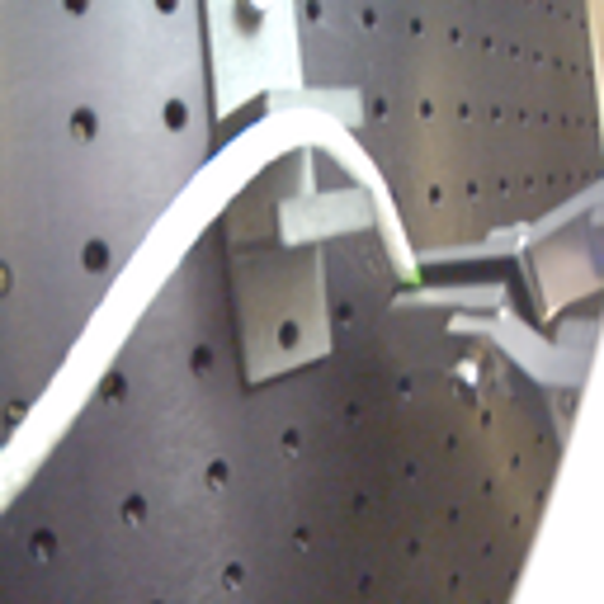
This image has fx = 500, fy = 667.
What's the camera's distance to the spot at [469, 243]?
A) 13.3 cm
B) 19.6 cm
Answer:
B) 19.6 cm
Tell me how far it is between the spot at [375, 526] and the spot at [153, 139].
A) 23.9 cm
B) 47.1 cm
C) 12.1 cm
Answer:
C) 12.1 cm
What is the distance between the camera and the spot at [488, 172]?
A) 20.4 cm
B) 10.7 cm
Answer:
A) 20.4 cm
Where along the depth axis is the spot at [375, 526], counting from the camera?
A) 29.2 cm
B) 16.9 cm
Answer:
B) 16.9 cm
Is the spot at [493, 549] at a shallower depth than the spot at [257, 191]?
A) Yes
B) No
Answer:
B) No
